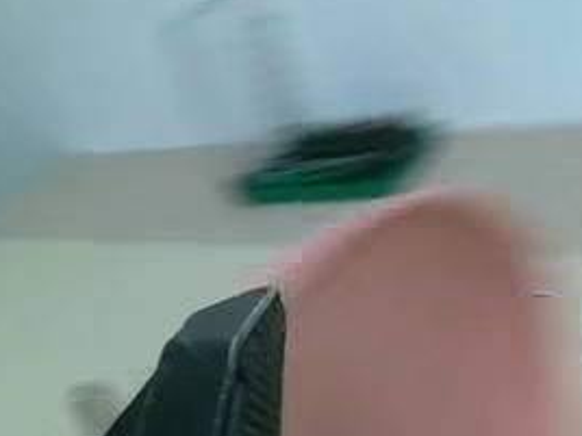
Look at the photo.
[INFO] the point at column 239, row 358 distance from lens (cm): 7.5
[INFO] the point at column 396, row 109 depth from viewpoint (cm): 75.7
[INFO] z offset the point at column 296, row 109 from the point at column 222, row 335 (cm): 72.3
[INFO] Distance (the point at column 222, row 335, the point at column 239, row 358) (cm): 0.4
